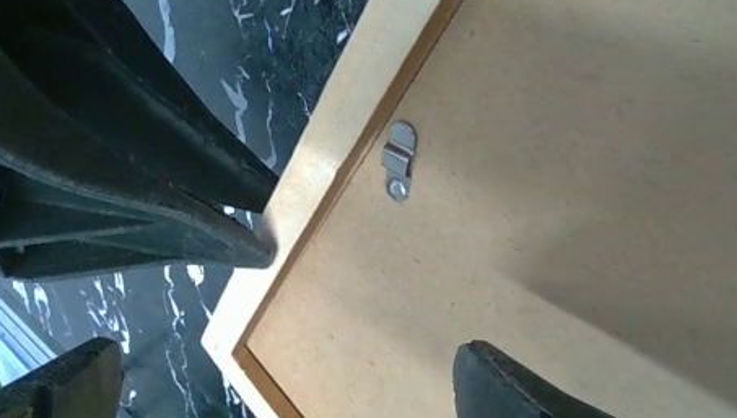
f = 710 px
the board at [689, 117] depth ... 0.131 m.
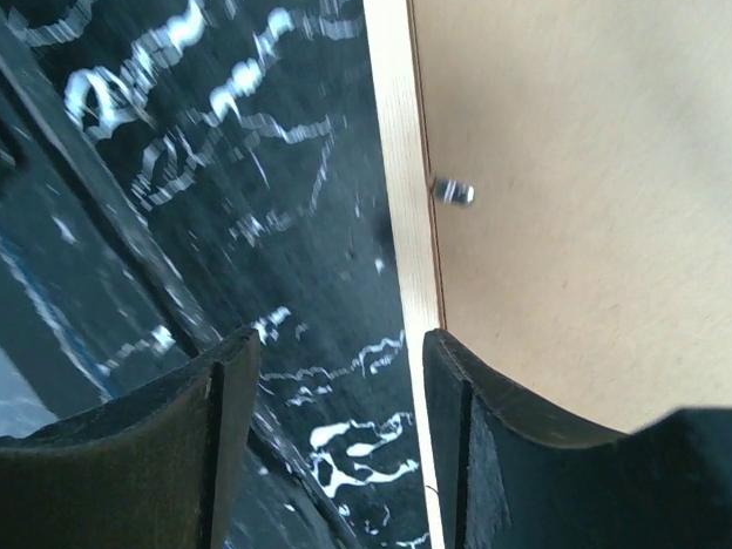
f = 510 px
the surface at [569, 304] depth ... 0.195 m.
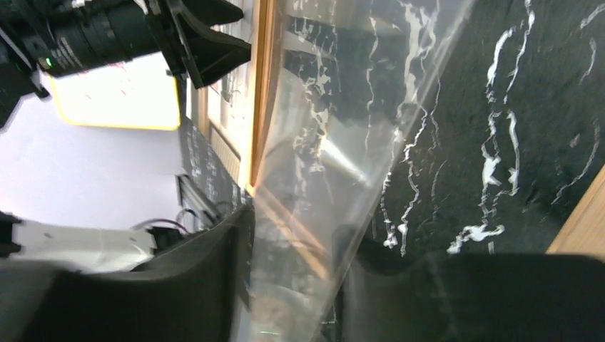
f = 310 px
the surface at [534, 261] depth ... 0.034 m.
